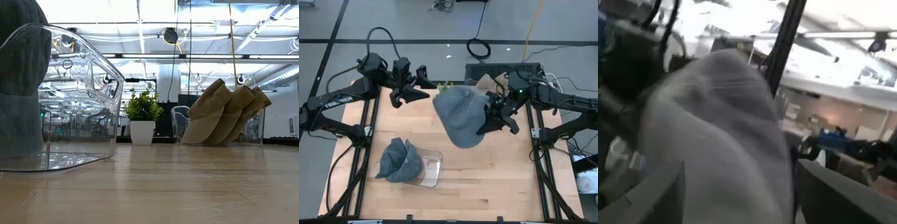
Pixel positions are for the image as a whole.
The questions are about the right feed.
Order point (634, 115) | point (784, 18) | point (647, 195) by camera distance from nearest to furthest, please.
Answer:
point (647, 195)
point (634, 115)
point (784, 18)

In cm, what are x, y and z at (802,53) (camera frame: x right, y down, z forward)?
(100.7, -109.9, 546.3)

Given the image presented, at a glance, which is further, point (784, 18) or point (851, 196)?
point (784, 18)

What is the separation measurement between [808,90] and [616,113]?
5.354 meters

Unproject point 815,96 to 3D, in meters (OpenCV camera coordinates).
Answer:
(1.247, -0.287, 5.466)

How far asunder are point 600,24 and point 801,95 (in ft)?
14.810

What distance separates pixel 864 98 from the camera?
5291mm

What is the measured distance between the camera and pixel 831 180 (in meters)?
0.087

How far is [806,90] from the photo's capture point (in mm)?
5493

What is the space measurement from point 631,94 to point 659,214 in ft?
0.909

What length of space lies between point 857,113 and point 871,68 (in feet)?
2.744

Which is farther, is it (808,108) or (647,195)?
(808,108)

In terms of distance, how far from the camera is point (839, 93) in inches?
212.25

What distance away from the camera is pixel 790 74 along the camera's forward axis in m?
5.549

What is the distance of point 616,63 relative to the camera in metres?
0.303

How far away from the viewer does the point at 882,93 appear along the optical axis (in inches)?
205.36

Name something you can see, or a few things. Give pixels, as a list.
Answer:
- hat (722, 159)

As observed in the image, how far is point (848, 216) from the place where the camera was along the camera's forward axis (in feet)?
0.243
